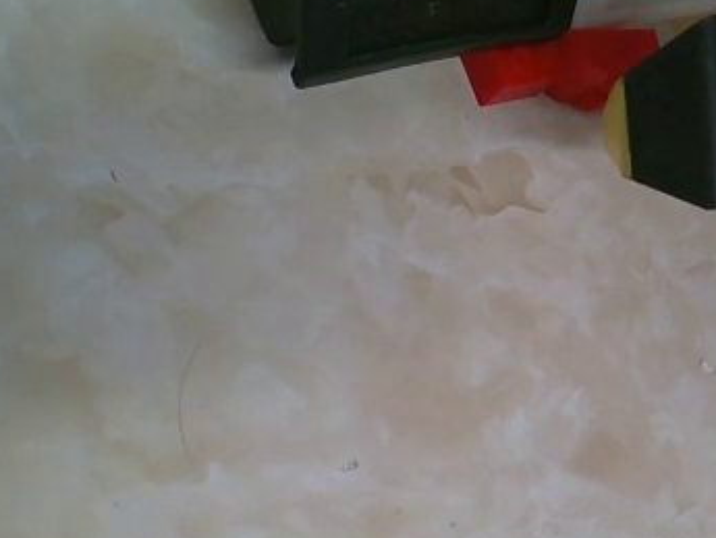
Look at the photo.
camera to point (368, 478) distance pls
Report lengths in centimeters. ~26.9 cm.
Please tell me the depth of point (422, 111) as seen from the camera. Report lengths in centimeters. ~31.9 cm.
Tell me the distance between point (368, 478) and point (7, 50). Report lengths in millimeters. ~170 mm.
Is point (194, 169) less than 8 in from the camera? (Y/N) N.
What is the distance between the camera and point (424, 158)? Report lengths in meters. ~0.313 m.
